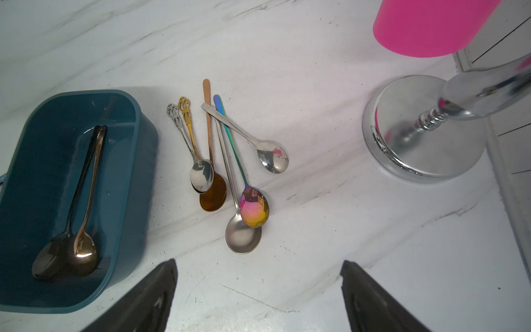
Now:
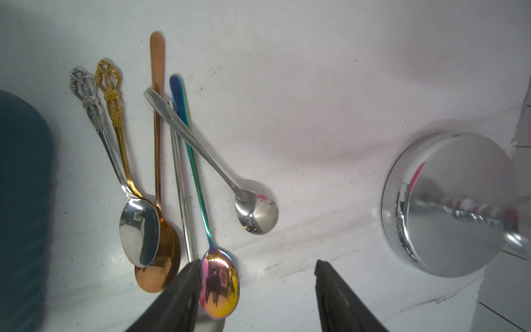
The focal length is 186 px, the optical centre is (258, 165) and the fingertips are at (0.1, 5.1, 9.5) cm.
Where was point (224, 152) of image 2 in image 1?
[246, 127]
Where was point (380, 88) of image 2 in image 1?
[336, 71]
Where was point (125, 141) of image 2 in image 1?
[192, 132]
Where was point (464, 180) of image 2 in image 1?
[415, 102]
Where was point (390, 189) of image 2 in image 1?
[366, 126]
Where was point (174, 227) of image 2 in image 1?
[222, 177]
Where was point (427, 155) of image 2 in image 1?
[380, 95]
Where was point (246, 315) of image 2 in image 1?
[279, 238]
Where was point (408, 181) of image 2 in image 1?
[374, 114]
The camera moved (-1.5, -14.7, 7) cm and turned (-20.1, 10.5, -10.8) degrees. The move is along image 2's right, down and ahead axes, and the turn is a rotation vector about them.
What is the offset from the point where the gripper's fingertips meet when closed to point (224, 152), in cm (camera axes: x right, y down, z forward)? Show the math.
Match in image 1: (246, 127)
Lens distortion: small
Without the rotation = (246, 127) rotated by (20.1, -10.5, 10.8) degrees = (222, 43)
Shift in y = 43 - 152 = -109 px
Pixels from centre = 43 - 165 = -122 px
Depth = (focal length × move down - pixels from centre × move ahead) / shift = (186 × (-14.7) - (-122) × 7) / (-109) = (-2734.2 - (-854)) / (-109) = -1880.2 / (-109) = 17.2 cm
Right of the camera = (x - centre x) × depth / focal length = (224 - 258) × 17.2 / 186 = -3.1 cm
Down from the camera = (y - centre y) × depth / focal length = (152 - 165) × 17.2 / 186 = -1.2 cm
From the fingertips = (right, down, depth) - fingertips = (-3.1, -1.2, 17.2) - (0.1, 5.1, 9.5) = (-3.2, -6.3, 7.7) cm
Between the fingers? no
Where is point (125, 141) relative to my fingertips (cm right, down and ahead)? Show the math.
Match in image 1: (192, 132)
Lens distortion: small
Without the rotation = (192, 132) rotated by (20.1, -10.5, 10.8) degrees = (152, 30)
Shift in y = 30 - 141 = -111 px
Pixels from centre = 30 - 165 = -135 px
Depth = (focal length × move down - pixels from centre × move ahead) / shift = (186 × (-14.7) - (-135) × 7) / (-111) = (-2734.2 - (-945)) / (-111) = -1789.2 / (-111) = 16.1 cm
Right of the camera = (x - centre x) × depth / focal length = (125 - 258) × 16.1 / 186 = -11.5 cm
Down from the camera = (y - centre y) × depth / focal length = (141 - 165) × 16.1 / 186 = -2.1 cm
From the fingertips = (right, down, depth) - fingertips = (-11.5, -2.1, 16.1) - (0.1, 5.1, 9.5) = (-11.6, -7.2, 6.6) cm
Between the fingers? no
